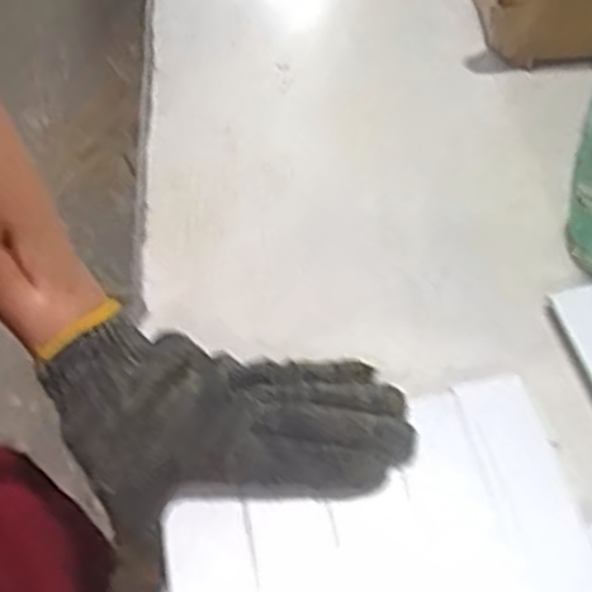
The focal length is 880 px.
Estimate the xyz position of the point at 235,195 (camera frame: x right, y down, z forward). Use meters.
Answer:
(-0.040, -0.067, 0.597)

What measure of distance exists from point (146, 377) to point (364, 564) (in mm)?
138

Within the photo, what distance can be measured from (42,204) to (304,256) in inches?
6.96

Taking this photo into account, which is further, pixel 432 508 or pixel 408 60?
pixel 408 60

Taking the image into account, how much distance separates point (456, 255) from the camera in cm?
55.9

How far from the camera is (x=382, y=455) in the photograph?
0.44 meters

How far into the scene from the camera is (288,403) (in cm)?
45.5

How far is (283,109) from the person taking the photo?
0.67 m

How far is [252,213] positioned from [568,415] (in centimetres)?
24.1

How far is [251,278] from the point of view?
55.0 centimetres

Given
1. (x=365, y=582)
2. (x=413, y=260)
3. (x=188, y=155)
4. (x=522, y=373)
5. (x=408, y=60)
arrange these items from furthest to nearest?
1. (x=408, y=60)
2. (x=188, y=155)
3. (x=413, y=260)
4. (x=522, y=373)
5. (x=365, y=582)

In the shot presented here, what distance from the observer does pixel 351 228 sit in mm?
579

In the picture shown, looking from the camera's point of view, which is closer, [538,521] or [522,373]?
[538,521]

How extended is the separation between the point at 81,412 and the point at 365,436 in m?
0.14

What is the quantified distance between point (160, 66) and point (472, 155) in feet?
0.82

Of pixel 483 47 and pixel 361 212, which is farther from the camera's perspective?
pixel 483 47

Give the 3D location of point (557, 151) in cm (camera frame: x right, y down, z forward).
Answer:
(18.0, -10.0, 59.6)

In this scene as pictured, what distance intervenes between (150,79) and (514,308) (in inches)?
13.37

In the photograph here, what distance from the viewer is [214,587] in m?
0.42

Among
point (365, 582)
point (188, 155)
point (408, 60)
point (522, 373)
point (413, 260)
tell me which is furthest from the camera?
point (408, 60)

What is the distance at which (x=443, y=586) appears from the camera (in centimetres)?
41.0

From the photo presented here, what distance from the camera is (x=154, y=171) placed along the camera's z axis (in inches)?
24.05

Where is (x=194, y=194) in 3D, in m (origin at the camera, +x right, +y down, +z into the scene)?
(-0.067, -0.068, 0.599)
